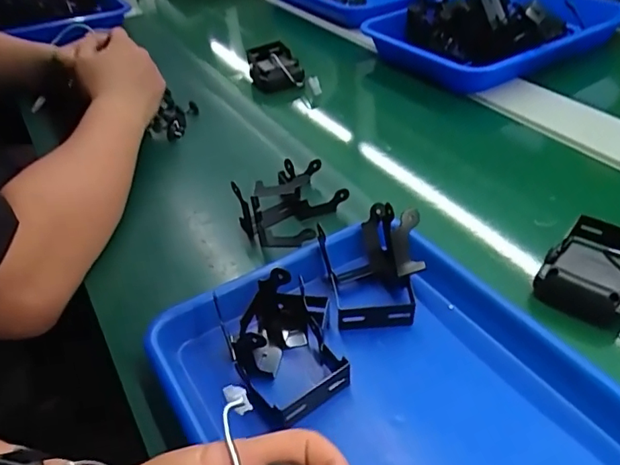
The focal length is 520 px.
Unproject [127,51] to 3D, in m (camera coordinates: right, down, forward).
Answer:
(-0.229, -0.228, 0.654)

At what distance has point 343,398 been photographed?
0.378 metres

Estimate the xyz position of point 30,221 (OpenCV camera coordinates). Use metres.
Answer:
(-0.246, -0.010, 0.455)

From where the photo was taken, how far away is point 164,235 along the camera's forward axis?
0.546m

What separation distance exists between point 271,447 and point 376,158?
1331 mm

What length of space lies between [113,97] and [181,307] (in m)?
0.297

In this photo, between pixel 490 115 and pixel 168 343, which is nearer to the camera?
pixel 168 343

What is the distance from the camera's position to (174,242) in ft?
1.747

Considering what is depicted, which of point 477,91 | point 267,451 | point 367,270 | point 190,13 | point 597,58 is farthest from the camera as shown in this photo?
point 190,13

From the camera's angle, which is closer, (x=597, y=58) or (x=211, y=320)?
(x=211, y=320)

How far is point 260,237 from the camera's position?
0.518 metres

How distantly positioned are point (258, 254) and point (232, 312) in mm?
96

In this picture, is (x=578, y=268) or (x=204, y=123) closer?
(x=578, y=268)

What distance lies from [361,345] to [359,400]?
49 mm

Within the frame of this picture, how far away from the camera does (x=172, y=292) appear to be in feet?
1.593

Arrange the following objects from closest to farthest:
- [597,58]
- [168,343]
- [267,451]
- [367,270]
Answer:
[267,451] → [168,343] → [367,270] → [597,58]

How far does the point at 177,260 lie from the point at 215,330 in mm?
115

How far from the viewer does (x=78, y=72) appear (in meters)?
0.664

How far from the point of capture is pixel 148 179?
2.150 feet

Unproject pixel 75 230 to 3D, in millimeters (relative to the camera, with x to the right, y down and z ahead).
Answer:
(-208, -2, 458)

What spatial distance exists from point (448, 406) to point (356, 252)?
0.526 feet

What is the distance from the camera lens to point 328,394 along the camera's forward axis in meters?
0.363

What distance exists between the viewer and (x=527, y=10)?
2.551ft
